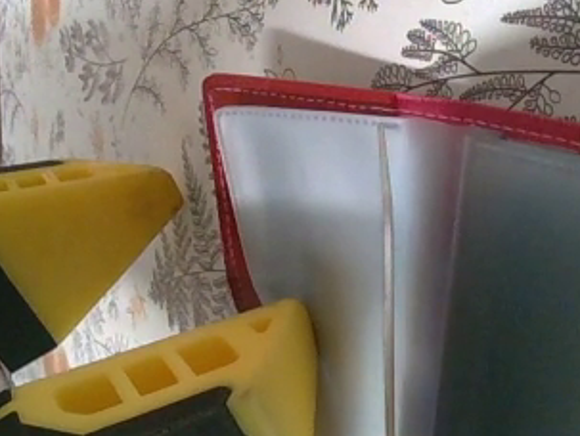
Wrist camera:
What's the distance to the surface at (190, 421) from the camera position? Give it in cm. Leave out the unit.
12.7

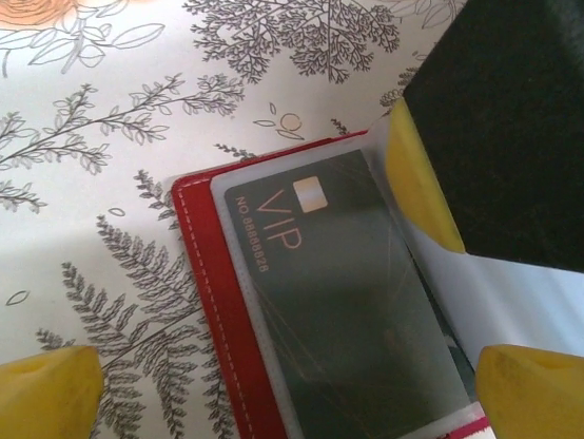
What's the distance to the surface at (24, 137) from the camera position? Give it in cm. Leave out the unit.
14.2

